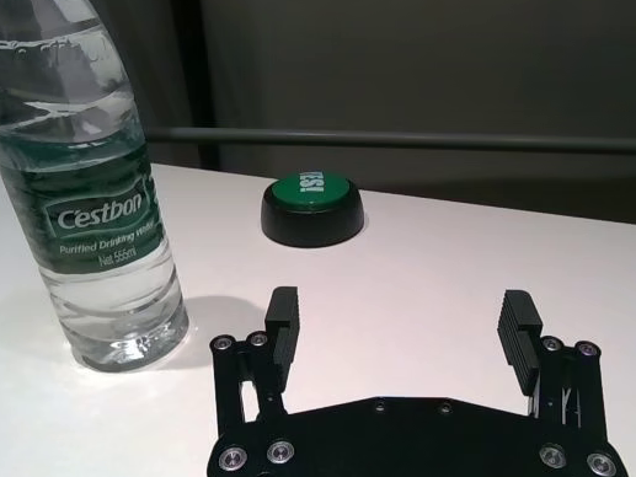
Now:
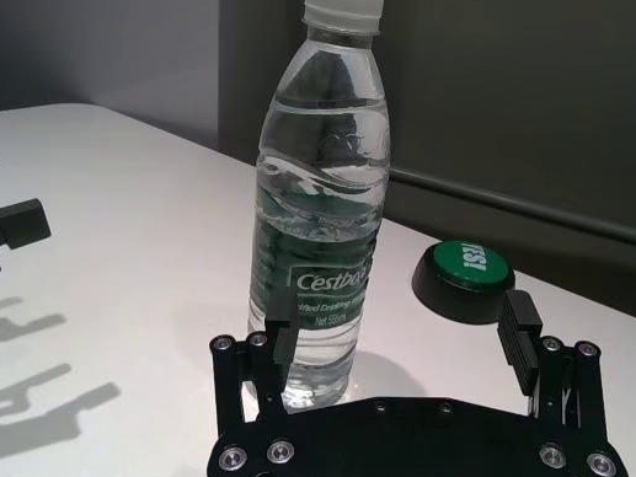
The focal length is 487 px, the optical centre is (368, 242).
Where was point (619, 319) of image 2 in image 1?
[473, 212]
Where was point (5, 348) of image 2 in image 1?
out of view
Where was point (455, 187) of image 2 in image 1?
[326, 136]
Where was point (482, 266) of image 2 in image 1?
[320, 187]
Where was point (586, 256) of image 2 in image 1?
[475, 178]
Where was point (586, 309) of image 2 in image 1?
[441, 210]
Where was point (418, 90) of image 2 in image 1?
[274, 50]
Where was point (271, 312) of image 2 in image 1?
on the gripper
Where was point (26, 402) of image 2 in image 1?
out of view
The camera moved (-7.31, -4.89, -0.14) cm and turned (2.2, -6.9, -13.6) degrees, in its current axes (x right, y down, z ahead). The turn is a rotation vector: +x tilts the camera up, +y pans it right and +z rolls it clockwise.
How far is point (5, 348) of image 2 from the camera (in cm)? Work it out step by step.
In image 1: out of view, so can't triangulate
Estimated depth: about 28.7 cm
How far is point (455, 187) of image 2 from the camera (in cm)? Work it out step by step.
In image 1: (326, 136)
Lens distortion: small
With the camera's turn undone = (326, 136) rotated by (-2.2, 6.9, 13.6) degrees = (408, 155)
Parallax in x = 408 - 455 = -47 px
Pixels from centre = 408 - 368 = 40 px
Depth = (focal length * move right - pixels from centre * move ahead) / parallax = (487 * (-7.31) - 40 * (-0.14)) / (-47) = (-3559.97 - (-5.6)) / (-47) = -3554.37 / (-47) = 75.6 cm
